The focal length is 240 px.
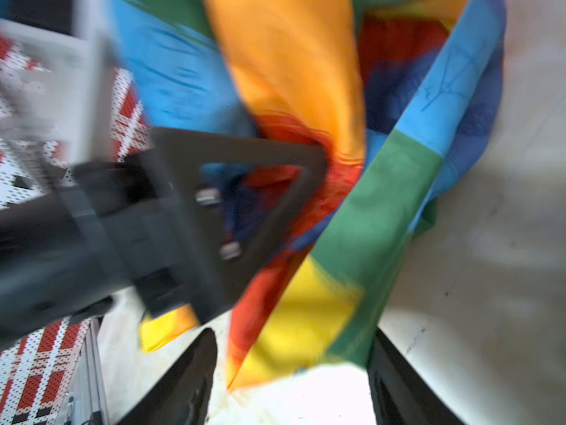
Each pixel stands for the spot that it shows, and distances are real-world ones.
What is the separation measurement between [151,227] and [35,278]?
0.056 meters

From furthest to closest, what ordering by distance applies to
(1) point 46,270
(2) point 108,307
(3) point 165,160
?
1. (2) point 108,307
2. (1) point 46,270
3. (3) point 165,160

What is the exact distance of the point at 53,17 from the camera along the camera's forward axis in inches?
3.98

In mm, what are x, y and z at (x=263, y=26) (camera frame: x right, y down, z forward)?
(-8, -68, 92)

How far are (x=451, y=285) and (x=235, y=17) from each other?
149 mm

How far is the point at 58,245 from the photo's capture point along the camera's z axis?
10.4 centimetres

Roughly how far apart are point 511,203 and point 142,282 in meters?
0.161

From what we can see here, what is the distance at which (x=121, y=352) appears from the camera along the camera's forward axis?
38.7 centimetres

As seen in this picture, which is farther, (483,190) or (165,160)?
(483,190)

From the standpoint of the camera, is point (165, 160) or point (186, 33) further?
point (186, 33)

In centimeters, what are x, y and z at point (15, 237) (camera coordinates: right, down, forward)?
(-10.7, 0.9, 10.0)

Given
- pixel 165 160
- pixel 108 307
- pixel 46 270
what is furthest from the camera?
pixel 108 307

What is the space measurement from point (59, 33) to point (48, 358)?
2.212 ft

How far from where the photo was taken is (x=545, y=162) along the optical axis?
0.096 metres

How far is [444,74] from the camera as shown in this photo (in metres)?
0.085

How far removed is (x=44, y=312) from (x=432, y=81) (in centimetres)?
18.3

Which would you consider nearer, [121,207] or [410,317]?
[121,207]

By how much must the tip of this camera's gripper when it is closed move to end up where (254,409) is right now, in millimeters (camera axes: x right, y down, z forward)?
(-24, 89, 87)

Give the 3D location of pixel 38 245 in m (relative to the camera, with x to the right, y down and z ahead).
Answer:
(-0.100, 0.012, 0.102)

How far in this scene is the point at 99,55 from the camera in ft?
0.364

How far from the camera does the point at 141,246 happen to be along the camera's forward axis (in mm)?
95

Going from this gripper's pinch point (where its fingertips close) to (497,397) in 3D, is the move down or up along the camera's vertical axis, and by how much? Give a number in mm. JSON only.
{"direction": "down", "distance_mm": 22}

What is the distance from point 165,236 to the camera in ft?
0.300

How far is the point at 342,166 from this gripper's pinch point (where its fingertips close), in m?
0.076

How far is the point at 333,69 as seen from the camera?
0.293 feet

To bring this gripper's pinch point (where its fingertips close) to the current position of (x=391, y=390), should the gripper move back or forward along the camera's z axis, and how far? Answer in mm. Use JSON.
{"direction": "back", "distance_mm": 26}

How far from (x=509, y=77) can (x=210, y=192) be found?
0.149 m
